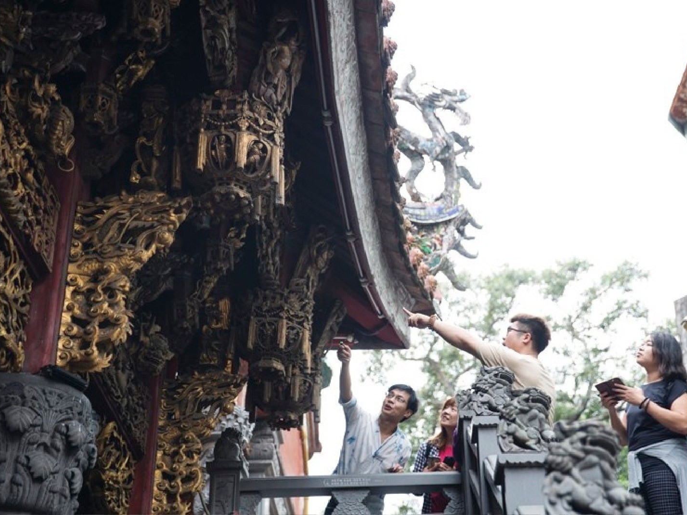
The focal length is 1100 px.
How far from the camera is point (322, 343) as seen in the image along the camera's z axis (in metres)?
8.03

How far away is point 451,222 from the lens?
1405 cm

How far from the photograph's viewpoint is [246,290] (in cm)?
729

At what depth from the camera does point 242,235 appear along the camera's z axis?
6.32 m

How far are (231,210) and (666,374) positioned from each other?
8.41ft

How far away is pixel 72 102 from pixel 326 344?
3585mm

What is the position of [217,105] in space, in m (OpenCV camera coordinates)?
(-0.62, -0.74, 5.38)

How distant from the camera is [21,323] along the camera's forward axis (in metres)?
4.39

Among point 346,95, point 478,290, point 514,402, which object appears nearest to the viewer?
point 514,402

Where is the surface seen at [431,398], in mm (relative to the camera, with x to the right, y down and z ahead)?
(2009, 3222, 25193)

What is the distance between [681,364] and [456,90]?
36.9 ft

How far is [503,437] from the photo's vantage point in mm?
4679

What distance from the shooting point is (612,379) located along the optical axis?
5.93 metres

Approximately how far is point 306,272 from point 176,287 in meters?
0.96

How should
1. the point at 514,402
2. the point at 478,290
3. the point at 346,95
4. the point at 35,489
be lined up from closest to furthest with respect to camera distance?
the point at 35,489
the point at 514,402
the point at 346,95
the point at 478,290

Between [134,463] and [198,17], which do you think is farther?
[134,463]

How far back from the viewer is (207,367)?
23.9 ft

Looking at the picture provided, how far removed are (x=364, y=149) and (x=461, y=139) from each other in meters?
9.28

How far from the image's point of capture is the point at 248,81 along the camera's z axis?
5.58m

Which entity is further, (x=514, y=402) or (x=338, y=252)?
(x=338, y=252)

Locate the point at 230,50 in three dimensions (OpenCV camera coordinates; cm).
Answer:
(-54, -98, 522)

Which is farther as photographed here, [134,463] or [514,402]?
[134,463]

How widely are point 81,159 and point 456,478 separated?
2885 mm
